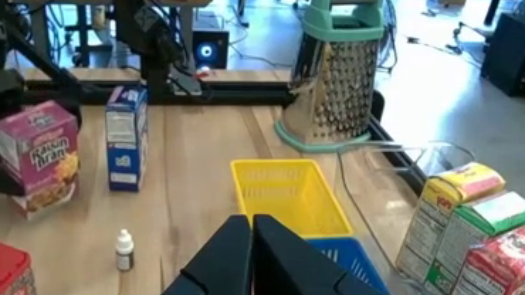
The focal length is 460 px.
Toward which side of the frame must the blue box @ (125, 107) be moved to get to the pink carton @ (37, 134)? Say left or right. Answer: left
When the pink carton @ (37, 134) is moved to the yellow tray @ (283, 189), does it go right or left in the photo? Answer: right
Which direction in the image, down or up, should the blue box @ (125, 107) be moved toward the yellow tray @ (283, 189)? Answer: down
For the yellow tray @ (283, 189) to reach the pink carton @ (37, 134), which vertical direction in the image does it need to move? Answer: up
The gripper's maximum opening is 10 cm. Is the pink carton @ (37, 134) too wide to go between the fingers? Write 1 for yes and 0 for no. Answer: 0
